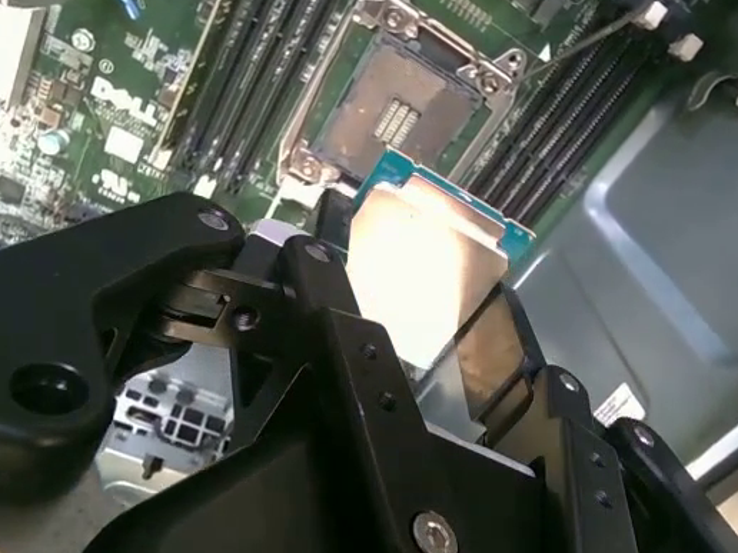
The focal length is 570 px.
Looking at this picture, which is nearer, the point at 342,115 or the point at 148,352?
the point at 148,352

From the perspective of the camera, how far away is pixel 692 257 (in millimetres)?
187

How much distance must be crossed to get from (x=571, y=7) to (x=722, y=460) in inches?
6.82

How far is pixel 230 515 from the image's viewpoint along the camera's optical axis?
0.062 m

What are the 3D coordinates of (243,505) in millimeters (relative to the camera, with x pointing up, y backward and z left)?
(-26, -64, 14)

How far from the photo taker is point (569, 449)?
0.091 meters

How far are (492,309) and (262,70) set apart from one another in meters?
0.143

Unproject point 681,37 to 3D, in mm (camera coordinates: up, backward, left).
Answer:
(92, -211, -120)

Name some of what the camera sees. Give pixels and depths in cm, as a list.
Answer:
- cpu (421, 266): 14.3 cm
- socket (399, 107): 23.7 cm

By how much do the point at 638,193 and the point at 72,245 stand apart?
0.714ft

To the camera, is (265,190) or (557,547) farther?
(265,190)

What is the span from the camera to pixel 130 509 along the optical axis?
0.061m

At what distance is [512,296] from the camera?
0.481 feet

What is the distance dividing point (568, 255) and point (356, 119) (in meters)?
0.110

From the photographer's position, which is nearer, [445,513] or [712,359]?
[445,513]

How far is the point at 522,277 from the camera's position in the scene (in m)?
0.275

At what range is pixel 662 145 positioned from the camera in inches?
9.07

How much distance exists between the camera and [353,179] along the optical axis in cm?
25.1
